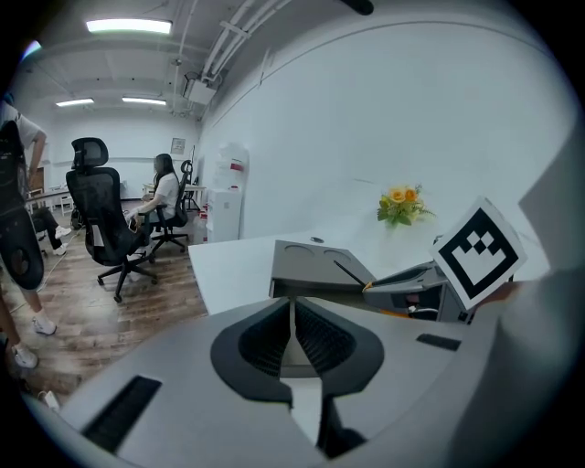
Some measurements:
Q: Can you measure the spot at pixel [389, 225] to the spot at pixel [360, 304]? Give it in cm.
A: The distance is about 30.1 centimeters.
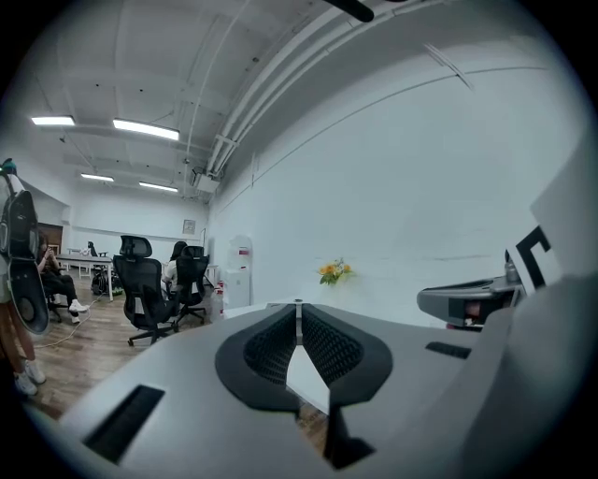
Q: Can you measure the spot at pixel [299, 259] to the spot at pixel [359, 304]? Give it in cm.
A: The distance is about 56.9 centimeters.
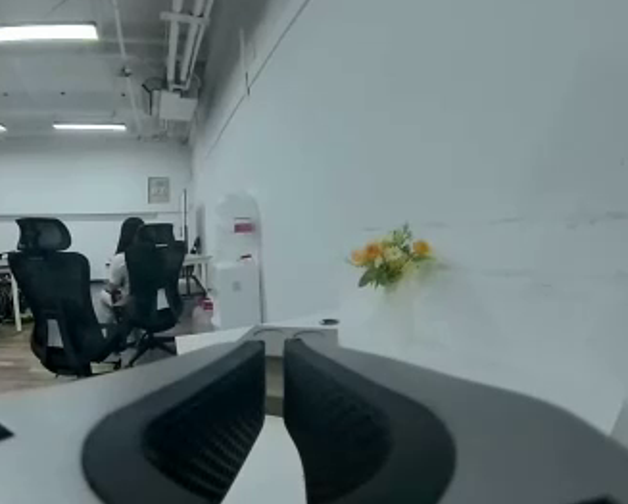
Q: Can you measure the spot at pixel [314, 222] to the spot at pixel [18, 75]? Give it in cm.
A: The distance is about 484.5 centimeters.
